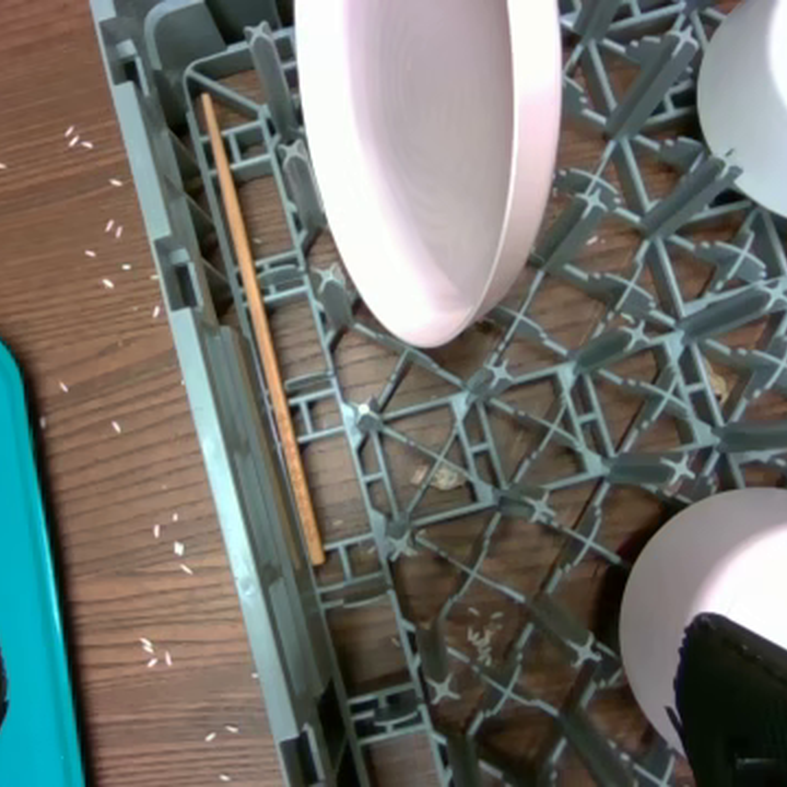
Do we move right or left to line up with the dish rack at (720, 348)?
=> Right.
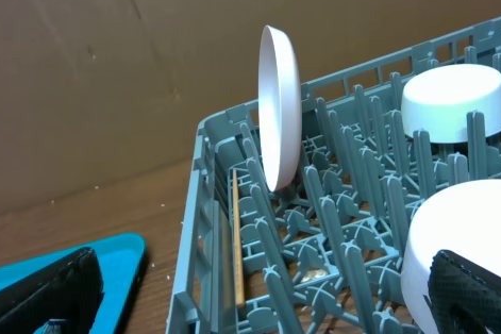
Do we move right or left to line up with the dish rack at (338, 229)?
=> Right.
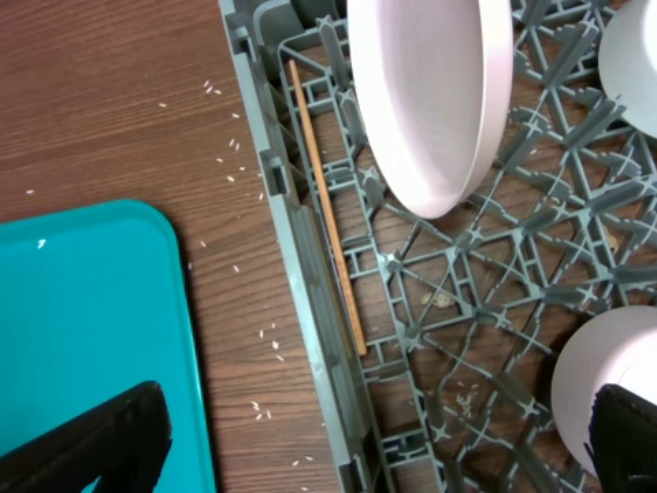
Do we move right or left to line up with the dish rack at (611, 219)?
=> Right.
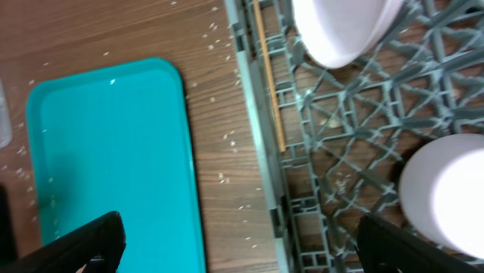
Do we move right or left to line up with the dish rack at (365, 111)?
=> Right.
